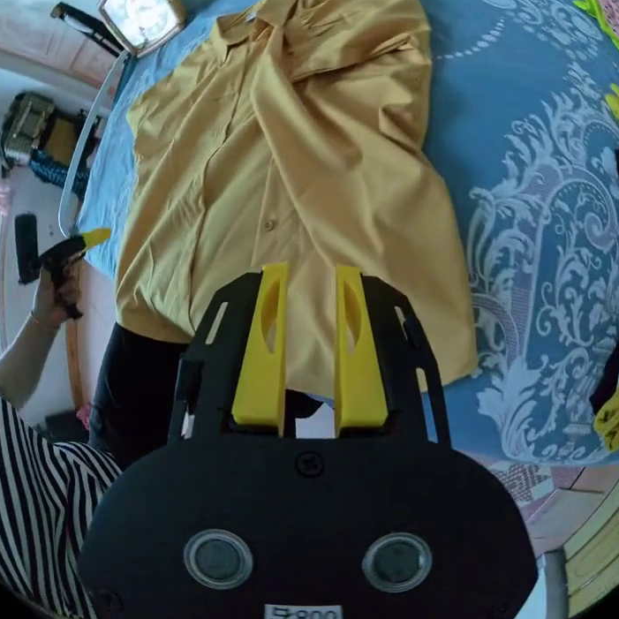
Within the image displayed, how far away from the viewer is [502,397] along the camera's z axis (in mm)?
165

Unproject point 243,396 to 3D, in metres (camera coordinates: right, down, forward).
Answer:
(-0.018, 0.025, 0.066)

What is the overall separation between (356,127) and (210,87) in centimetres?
31.1

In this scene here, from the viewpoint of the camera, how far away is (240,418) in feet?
0.205

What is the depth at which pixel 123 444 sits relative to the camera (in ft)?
0.989

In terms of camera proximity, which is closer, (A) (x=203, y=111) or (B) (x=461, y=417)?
(B) (x=461, y=417)

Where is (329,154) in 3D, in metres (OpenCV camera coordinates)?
(0.020, -0.151, 0.209)

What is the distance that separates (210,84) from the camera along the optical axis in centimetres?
29.2

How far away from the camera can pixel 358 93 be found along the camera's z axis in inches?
7.63

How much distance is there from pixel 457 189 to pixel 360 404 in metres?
0.202

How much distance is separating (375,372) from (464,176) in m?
0.201

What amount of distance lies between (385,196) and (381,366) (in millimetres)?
167

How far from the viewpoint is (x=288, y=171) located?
0.725 ft

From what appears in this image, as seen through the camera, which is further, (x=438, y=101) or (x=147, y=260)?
(x=147, y=260)

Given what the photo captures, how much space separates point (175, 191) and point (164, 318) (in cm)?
20.3

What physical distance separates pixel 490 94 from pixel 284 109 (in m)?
0.223

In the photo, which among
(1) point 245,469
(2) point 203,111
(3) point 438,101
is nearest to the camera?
(1) point 245,469

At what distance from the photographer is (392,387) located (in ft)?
0.226

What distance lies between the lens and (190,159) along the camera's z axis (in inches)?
12.41

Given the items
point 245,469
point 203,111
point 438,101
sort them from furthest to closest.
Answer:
point 203,111 → point 438,101 → point 245,469

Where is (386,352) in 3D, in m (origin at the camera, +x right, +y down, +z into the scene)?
(0.025, 0.014, 0.078)

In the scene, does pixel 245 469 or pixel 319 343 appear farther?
pixel 319 343

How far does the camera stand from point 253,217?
0.263m
